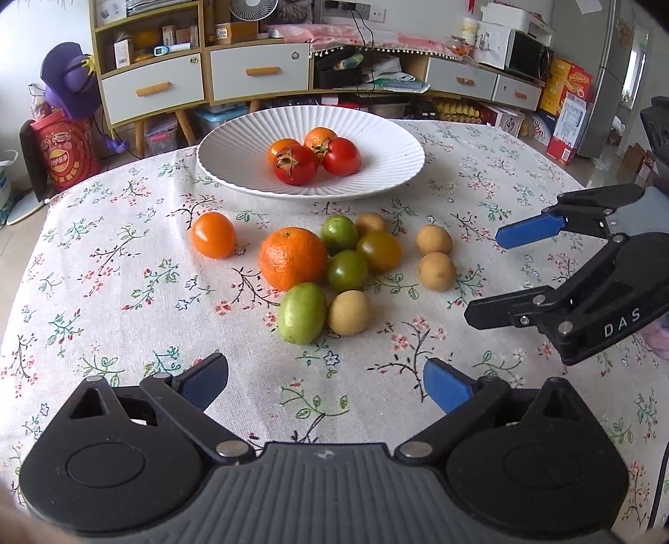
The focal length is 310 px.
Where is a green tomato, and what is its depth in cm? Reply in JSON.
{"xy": [347, 269], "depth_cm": 18.4}
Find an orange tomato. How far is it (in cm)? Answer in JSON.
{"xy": [212, 233], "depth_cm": 20.0}
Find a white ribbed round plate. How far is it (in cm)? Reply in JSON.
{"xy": [233, 153], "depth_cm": 26.6}
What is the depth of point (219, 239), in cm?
20.2
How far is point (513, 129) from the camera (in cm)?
139.2
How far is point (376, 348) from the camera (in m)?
0.172
